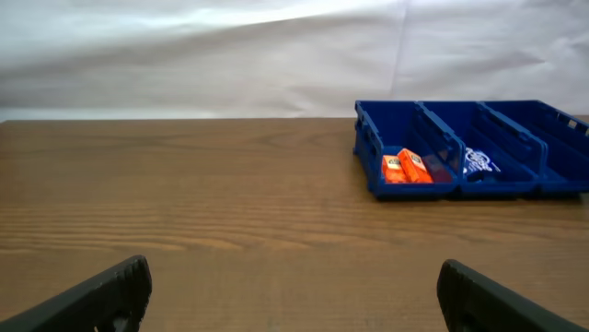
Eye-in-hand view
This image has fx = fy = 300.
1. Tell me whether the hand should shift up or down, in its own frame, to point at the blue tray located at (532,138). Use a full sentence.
For pointing at the blue tray located at (532,138), the required vertical shift in the gripper's own frame is down.
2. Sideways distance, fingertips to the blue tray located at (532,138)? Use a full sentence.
The TCP must translate sideways to align with the blue tray located at (532,138), by 27.9 centimetres to the right.
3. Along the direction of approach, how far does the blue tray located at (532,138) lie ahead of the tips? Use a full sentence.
The approach depth from the fingertips to the blue tray located at (532,138) is about 28.5 centimetres.
